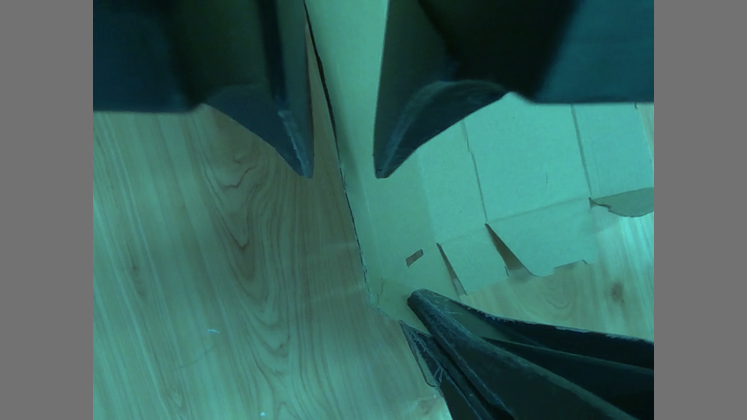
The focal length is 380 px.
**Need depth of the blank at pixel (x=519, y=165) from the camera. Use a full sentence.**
Relative to the camera, the blank at pixel (x=519, y=165) sits at a depth of 28.9 cm.

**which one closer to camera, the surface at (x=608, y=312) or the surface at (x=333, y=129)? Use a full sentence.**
Comparing how far the surface at (x=608, y=312) and the surface at (x=333, y=129) are from the camera, the nearer is the surface at (x=333, y=129).

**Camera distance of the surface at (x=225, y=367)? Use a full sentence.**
The camera is separated from the surface at (x=225, y=367) by 23.5 cm.

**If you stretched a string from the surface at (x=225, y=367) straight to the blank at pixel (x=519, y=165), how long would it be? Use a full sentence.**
The distance of the surface at (x=225, y=367) from the blank at pixel (x=519, y=165) is about 25.0 cm.

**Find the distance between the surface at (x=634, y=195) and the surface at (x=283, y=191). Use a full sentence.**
Taking depth into account, the surface at (x=634, y=195) and the surface at (x=283, y=191) are 27.4 cm apart.

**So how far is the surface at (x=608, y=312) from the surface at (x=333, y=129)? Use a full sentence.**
The distance of the surface at (x=608, y=312) from the surface at (x=333, y=129) is about 25.4 cm.

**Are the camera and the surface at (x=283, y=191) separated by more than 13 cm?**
yes

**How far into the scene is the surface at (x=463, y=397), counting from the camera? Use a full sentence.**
From where the picture was taken, the surface at (x=463, y=397) is about 10.3 cm away.

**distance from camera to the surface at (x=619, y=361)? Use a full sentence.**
The estimated depth of the surface at (x=619, y=361) from the camera is 11.7 cm.

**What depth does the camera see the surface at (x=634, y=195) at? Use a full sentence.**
The surface at (x=634, y=195) is at a depth of 31.3 cm.

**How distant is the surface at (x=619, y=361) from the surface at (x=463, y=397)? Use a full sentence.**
distance from the surface at (x=463, y=397) to the surface at (x=619, y=361) is roughly 5.1 cm

